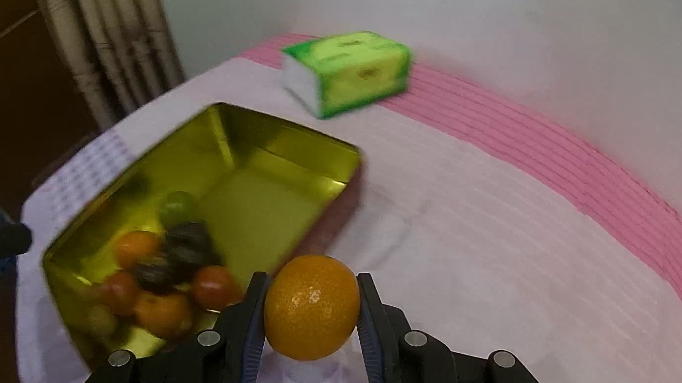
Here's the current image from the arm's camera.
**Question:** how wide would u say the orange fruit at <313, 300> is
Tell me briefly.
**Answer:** About 1.3 inches across.

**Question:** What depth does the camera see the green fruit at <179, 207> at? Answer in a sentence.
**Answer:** I'd say 8.7 inches.

